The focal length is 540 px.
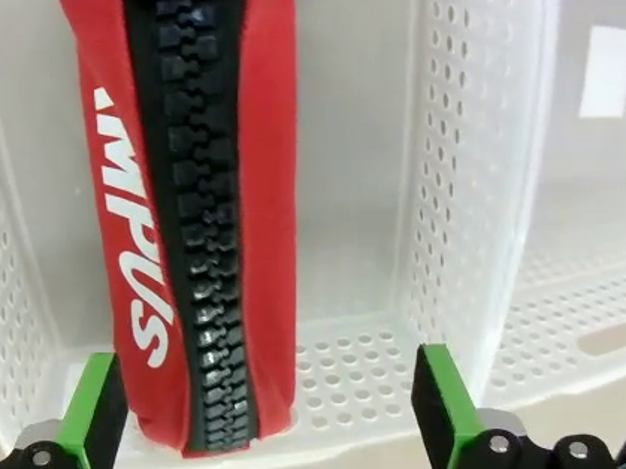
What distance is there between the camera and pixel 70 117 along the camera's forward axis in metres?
0.201

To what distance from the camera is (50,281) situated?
0.776 ft

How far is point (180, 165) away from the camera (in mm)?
119

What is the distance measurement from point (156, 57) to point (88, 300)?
0.170 metres

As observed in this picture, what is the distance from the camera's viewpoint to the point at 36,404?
8.83 inches

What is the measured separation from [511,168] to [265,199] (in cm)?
9.6

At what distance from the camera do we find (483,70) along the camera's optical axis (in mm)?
185

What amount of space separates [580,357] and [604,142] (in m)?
0.119

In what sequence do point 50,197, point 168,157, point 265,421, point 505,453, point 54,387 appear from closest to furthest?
1. point 505,453
2. point 168,157
3. point 265,421
4. point 50,197
5. point 54,387

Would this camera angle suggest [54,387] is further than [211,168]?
Yes

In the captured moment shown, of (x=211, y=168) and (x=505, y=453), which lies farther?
(x=211, y=168)

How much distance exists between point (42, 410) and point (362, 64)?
0.215 meters

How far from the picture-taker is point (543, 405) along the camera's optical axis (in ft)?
1.285

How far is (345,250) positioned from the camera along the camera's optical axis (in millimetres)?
263

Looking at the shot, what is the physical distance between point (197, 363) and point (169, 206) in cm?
5.0

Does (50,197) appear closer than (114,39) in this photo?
No

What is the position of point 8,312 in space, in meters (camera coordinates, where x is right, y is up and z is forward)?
(-0.129, -0.035, 0.205)

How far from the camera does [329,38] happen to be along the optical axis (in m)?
0.210

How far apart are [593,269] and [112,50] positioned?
0.314 metres

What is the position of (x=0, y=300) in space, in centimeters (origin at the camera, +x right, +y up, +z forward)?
(-12.9, -2.9, 19.8)

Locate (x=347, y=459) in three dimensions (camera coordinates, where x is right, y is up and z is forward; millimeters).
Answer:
(26, -157, 359)

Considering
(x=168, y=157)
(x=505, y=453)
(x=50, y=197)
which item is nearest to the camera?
(x=505, y=453)

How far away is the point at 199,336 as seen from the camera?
14.4 centimetres
